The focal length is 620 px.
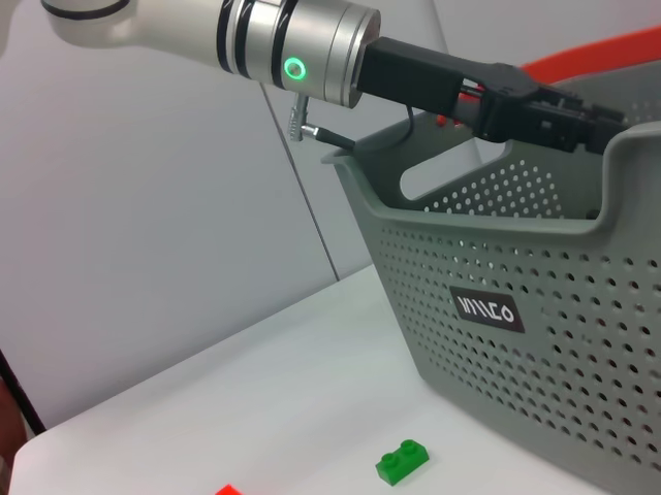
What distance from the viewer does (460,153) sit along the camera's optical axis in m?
0.854

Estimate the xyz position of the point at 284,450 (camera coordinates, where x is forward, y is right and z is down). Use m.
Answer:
(0.486, -0.040, 0.155)

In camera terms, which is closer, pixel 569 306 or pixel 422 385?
pixel 569 306

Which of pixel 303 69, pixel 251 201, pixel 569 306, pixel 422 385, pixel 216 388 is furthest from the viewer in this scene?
pixel 251 201

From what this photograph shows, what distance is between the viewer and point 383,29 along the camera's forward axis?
0.794m

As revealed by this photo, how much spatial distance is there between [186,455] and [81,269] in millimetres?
292

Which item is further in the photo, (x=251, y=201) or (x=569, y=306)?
(x=251, y=201)

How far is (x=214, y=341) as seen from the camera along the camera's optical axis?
0.782 meters

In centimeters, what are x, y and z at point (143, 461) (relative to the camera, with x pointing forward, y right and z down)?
(55.4, -17.0, 18.6)

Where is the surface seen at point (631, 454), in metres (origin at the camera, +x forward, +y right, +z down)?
(0.294, 0.137, 0.095)

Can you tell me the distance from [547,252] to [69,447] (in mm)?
551

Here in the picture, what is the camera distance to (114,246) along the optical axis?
28.68 inches

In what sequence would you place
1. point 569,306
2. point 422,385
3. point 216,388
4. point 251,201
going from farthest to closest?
point 251,201, point 216,388, point 422,385, point 569,306

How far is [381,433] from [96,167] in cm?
45.3

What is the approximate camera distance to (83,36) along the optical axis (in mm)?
404

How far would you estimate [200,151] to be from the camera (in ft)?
2.436

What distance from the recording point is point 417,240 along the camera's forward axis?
0.374 m

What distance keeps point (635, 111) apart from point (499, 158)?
108 mm

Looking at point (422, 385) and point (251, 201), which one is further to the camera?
point (251, 201)

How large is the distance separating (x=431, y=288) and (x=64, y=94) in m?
0.500

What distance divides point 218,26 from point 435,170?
50.8 centimetres

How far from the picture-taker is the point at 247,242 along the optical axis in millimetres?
779

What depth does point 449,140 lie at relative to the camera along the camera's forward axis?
0.522 metres
